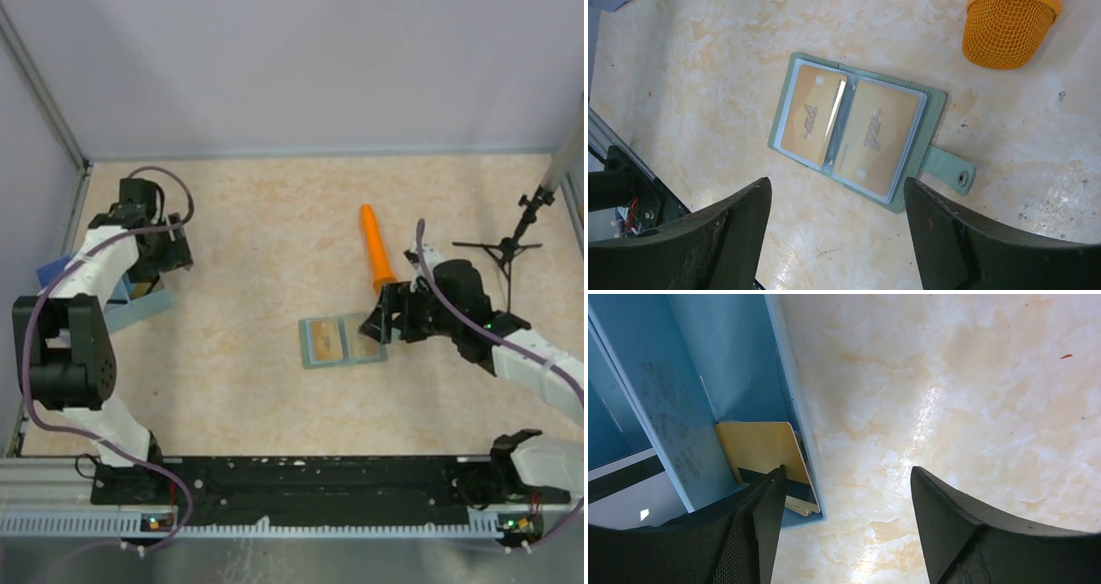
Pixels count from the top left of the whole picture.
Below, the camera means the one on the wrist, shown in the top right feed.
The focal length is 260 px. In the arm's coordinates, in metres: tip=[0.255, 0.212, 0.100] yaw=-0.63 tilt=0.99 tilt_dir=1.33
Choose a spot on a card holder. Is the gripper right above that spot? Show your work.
Card holder: pixel (935, 160)
Going straight down, the gripper lands at: (885, 173)
Gap right in the image ≈ 0.039 m
Gap up in the image ≈ 0.011 m
Image right, in the arm's axes = (cos(yaw), sin(yaw)) = (cos(-0.63), sin(-0.63)) = (0.808, -0.589)
Image up, in the arm's axes = (-sin(yaw), cos(yaw)) = (0.589, 0.808)
Move = gap right × image right + gap up × image up = 0.039 × (0.808, -0.589) + 0.011 × (0.589, 0.808) = (0.038, -0.014) m
New position = tip + move = (0.255, 0.212) + (0.038, -0.014) = (0.293, 0.198) m
Distance to move = √(0.038² + (-0.014)²) = 0.040 m
Lined up (within 0.02 m)? 0.040 ≥ 0.02, so no
